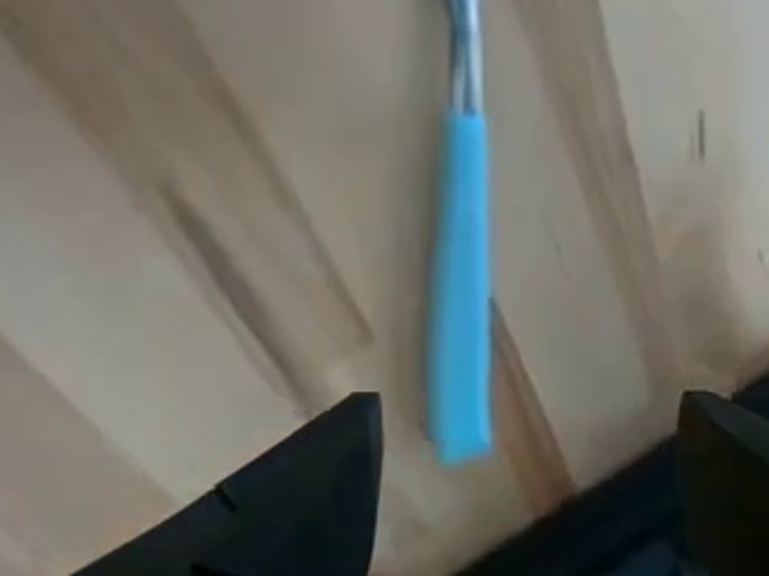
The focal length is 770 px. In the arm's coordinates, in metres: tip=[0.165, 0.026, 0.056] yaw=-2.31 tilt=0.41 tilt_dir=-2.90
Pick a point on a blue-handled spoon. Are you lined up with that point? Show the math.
Blue-handled spoon: at (463, 284)
Going straight down, the gripper lands at: (420, 232)
Error right in the picture: about 0.008 m
Error up in the picture: about -0.012 m
Picture right, in the arm's axes = (cos(yaw), sin(yaw)) = (cos(-2.31), sin(-2.31)) = (-0.674, -0.739)
Picture up, in the arm's axes = (-sin(yaw), cos(yaw)) = (0.739, -0.674)
Move = error right * picture right + error up * picture up = 0.008 * (-0.674, -0.739) + (-0.012) * (0.739, -0.674) = (-0.014, 0.002) m
New position = tip + move = (0.165, 0.026) + (-0.014, 0.002) = (0.151, 0.028) m
Length of the move = sqrt((-0.014)^2 + 0.002^2) = 0.014 m
Lined up (within 0.02 m)? 0.014 < 0.02, so yes
